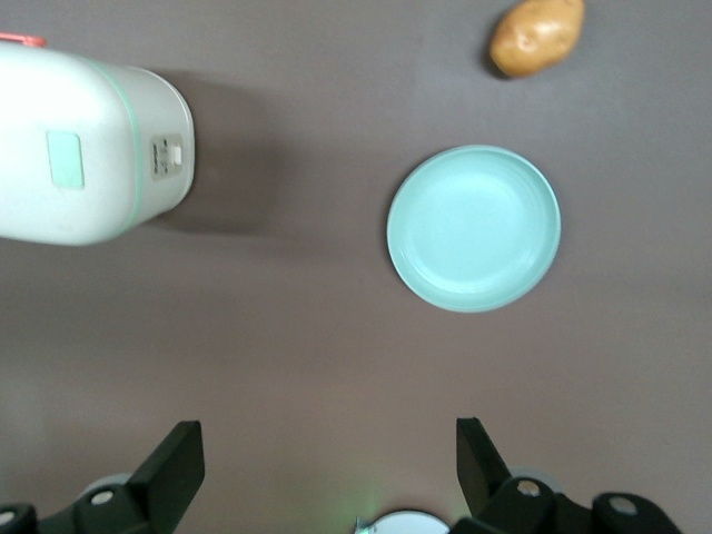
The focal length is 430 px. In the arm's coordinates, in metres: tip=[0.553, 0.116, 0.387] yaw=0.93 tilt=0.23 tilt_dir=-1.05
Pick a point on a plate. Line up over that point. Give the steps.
Plate: at (473, 217)
Spot straight below the gripper: (383, 204)
Error right in the image ≈ 0.107 m
Error up in the image ≈ -0.014 m
Image right, in the arm's axes = (cos(yaw), sin(yaw)) = (cos(0.93), sin(0.93)) = (0.598, 0.802)
Image up, in the arm's axes = (-sin(yaw), cos(yaw)) = (-0.802, 0.598)
Move = error right · image right + error up · image up = 0.107 · (0.598, 0.802) + (-0.014) · (-0.802, 0.598) = (0.075, 0.077) m
New position = tip + move = (0.553, 0.116) + (0.075, 0.077) = (0.628, 0.193) m
Length of the move = √(0.075² + 0.077²) = 0.107 m
Lined up already (within 0.02 m)? 0.107 ≥ 0.02, so no
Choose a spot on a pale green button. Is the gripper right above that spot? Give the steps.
Pale green button: at (65, 147)
Spot straight below the gripper: (383, 204)
Error right in the image ≈ -0.244 m
Error up in the image ≈ 0.084 m
Image right, in the arm's axes = (cos(yaw), sin(yaw)) = (cos(0.93), sin(0.93)) = (0.598, 0.802)
Image up, in the arm's axes = (-sin(yaw), cos(yaw)) = (-0.802, 0.598)
Move = error right · image right + error up · image up = -0.244 · (0.598, 0.802) + 0.084 · (-0.802, 0.598) = (-0.213, -0.145) m
New position = tip + move = (0.553, 0.116) + (-0.213, -0.145) = (0.340, -0.029) m
Length of the move = √((-0.213)² + (-0.145)²) = 0.258 m
Lined up (within 0.02 m)? 0.258 ≥ 0.02, so no
